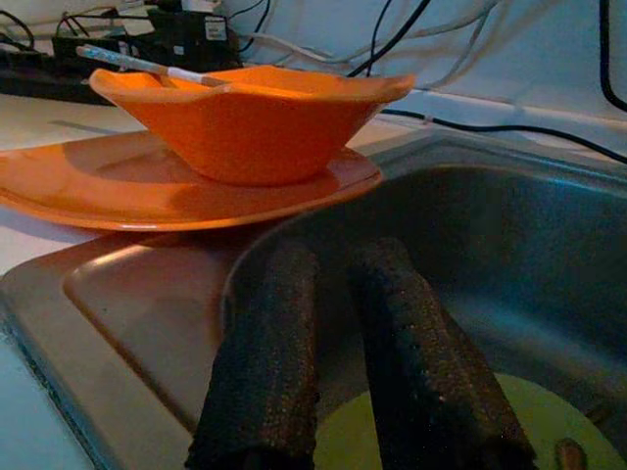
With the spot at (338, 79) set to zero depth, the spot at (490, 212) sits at 55 mm.
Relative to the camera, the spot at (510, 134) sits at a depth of 436 mm.
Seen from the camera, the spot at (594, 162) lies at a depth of 377 mm.
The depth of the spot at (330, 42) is 562 mm.
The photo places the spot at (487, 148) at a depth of 394 mm.
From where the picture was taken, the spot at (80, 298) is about 148 mm away.
